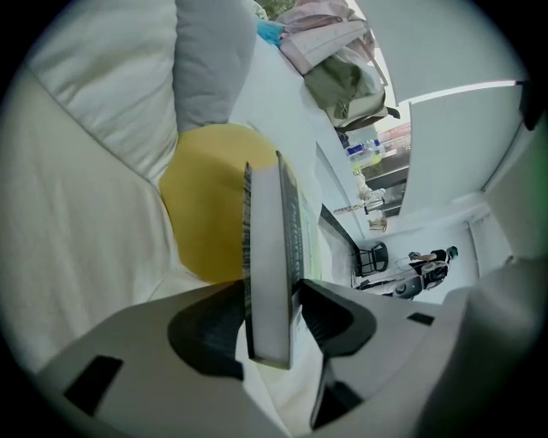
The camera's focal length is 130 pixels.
Q: Is the book at pixel (270, 249) less than 22cm out from the lens? Return a boolean.
A: True
Q: Which object has the greater depth, the point at (276, 325) or the point at (217, 253)? Tell me briefly.
A: The point at (217, 253), I'd say.
Q: What is the direct line distance between the book at pixel (270, 249) and the point at (386, 232)? Tell me briefly.
A: Roughly 225.4cm.
Q: I want to know how far the point at (262, 197) is from the camera. Tell me briefly.
A: 10.2cm.
Q: Guess how far the point at (386, 232) is from the lens. Answer in a sentence.
A: It's about 156.5cm away.
